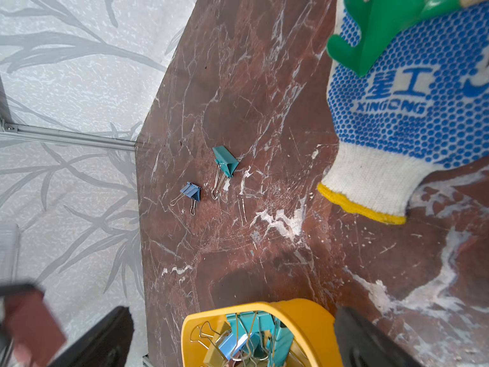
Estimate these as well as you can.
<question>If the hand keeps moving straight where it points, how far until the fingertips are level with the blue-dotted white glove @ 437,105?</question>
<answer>approx. 0.090m</answer>
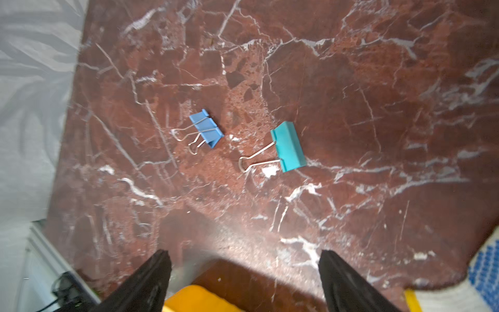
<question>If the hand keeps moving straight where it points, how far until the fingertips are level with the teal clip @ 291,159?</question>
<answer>approx. 0.111m</answer>
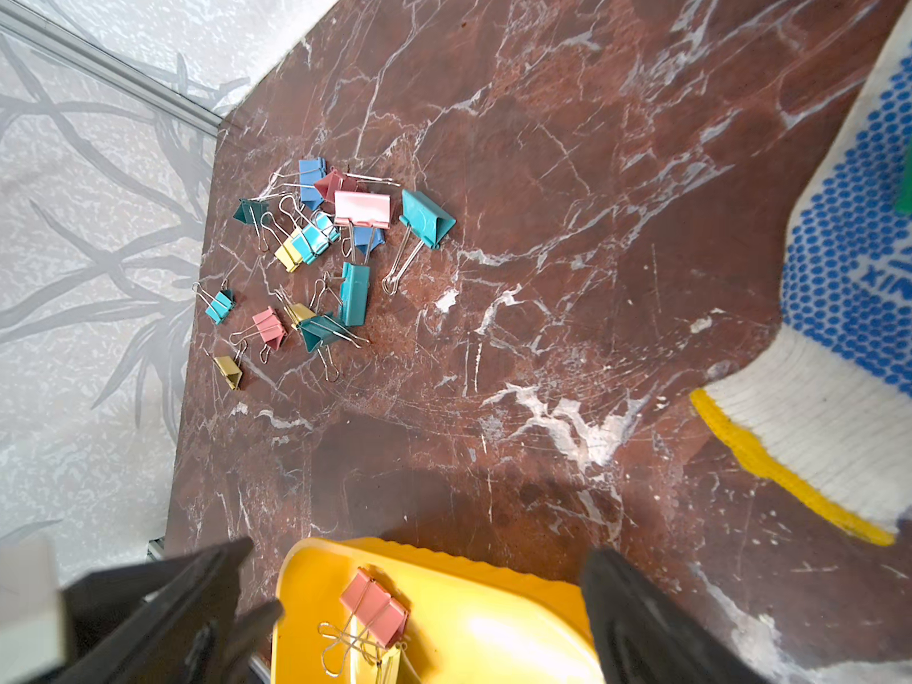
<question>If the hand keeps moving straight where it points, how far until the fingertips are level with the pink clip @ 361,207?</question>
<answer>approx. 0.289m</answer>
